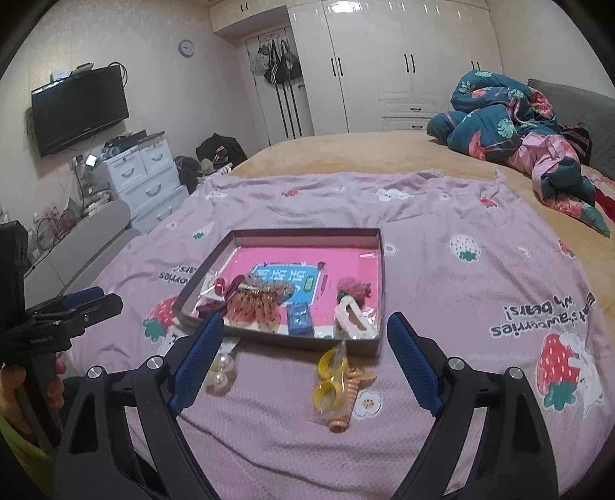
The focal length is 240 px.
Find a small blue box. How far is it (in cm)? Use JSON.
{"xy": [298, 313], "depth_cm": 29.7}
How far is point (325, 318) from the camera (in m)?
0.313
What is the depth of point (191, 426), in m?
0.196
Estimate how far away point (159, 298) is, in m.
0.394
